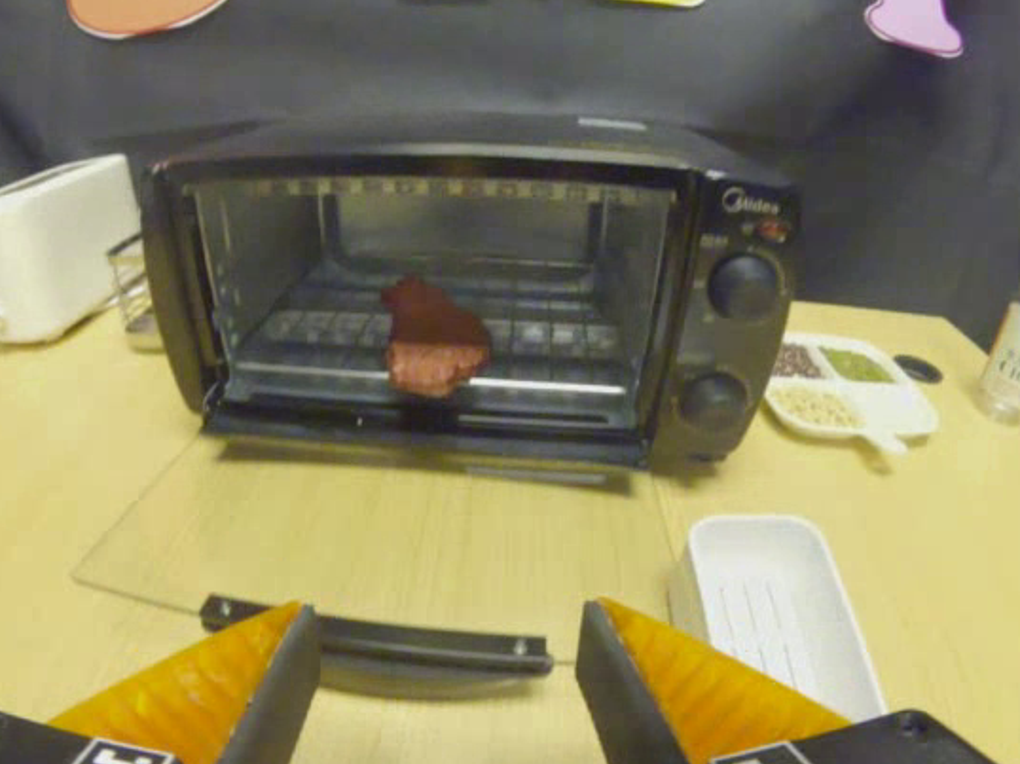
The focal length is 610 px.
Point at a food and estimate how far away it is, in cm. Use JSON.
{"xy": [437, 351], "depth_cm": 35.1}
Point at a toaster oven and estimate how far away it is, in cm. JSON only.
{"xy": [370, 215], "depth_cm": 52.7}
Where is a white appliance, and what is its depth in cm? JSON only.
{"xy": [33, 234], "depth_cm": 44.3}
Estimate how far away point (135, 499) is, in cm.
31.7
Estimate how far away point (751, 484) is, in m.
0.34
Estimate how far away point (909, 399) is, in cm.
39.4
